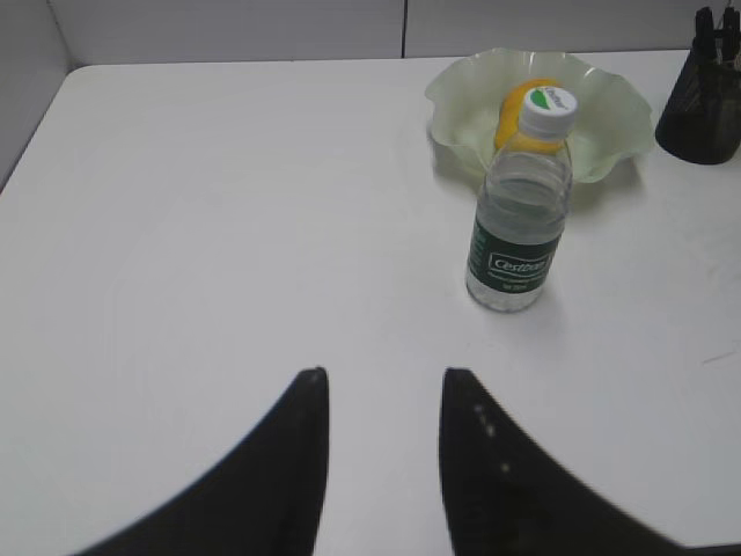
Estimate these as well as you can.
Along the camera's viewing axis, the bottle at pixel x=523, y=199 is 35.8 cm out.
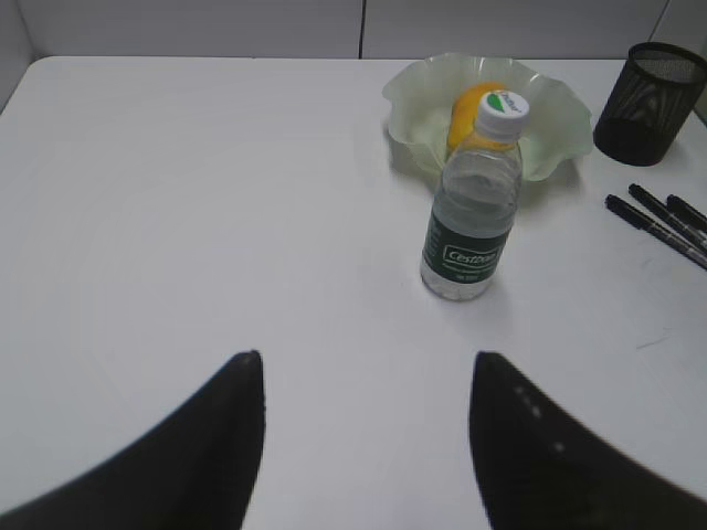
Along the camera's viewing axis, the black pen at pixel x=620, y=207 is 52.3 cm out.
